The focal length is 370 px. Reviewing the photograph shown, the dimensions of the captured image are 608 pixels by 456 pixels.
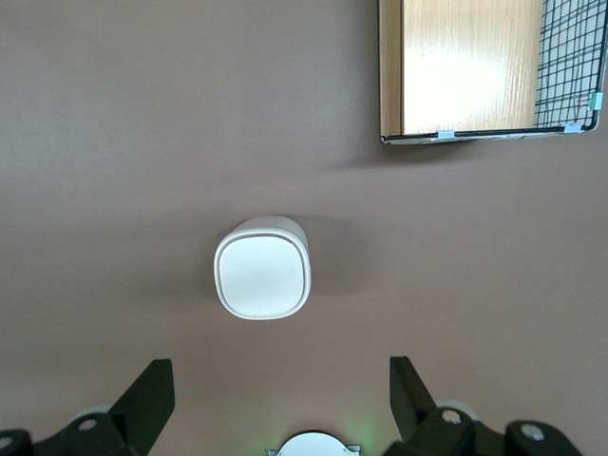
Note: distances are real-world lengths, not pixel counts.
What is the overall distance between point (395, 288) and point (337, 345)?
15.0cm

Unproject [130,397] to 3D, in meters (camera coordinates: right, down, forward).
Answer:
(-0.061, 0.058, 0.125)

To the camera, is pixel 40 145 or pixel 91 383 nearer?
pixel 40 145

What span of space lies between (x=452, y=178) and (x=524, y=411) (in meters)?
0.48

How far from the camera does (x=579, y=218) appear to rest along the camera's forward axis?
1.992ft

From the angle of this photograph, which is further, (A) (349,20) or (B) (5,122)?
(B) (5,122)

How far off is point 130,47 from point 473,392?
0.84 m

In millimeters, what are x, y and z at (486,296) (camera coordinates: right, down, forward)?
(315, 121, 643)

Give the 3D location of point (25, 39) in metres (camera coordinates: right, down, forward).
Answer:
(-0.436, -0.292, 0.560)

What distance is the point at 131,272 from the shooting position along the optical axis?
2.114 feet

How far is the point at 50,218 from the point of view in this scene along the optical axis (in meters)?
0.62

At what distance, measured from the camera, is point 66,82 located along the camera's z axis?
1.878 ft

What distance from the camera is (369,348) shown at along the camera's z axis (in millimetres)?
671

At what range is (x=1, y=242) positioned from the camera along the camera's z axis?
63.6cm

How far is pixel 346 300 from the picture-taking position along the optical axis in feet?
2.13

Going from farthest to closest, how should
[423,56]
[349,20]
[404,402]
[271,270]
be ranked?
1. [349,20]
2. [271,270]
3. [423,56]
4. [404,402]

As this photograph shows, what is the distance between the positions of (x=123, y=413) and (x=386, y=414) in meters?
0.69

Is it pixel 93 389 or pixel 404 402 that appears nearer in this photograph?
pixel 404 402

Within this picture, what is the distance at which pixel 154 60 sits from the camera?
0.56 metres

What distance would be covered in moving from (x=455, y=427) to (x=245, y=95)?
0.56m

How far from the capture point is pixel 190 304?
2.154 feet

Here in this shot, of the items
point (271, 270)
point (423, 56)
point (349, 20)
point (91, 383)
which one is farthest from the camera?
point (91, 383)

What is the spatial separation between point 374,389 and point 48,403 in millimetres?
636
